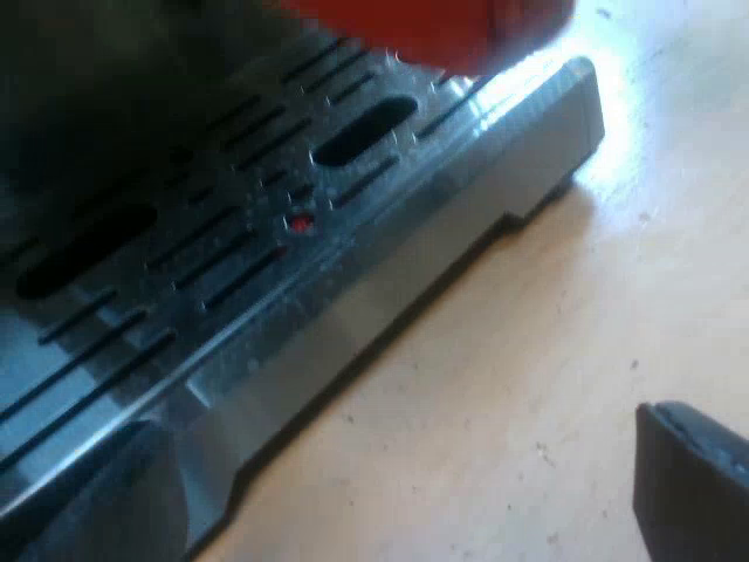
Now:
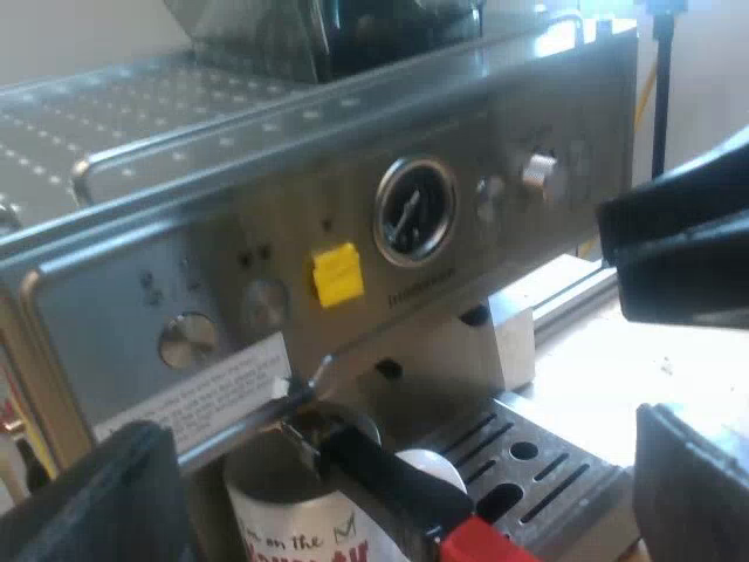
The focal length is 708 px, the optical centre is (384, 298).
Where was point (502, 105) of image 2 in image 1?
out of view
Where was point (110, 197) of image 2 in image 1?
out of view
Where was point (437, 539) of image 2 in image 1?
out of view
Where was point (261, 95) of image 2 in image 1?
out of view
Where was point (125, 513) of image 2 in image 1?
on the gripper
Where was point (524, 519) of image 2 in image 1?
[421, 133]
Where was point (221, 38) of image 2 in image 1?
out of view
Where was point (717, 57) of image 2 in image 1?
out of view
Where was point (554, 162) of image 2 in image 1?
out of view
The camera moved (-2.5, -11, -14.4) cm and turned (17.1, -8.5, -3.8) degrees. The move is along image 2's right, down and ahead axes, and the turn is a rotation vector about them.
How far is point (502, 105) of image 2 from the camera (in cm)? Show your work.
Match in image 1: out of view, so can't triangulate
Estimated depth ≈ 30.7 cm
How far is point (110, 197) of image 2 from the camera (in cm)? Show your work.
Match in image 1: out of view, so can't triangulate
Estimated depth ≈ 21.2 cm
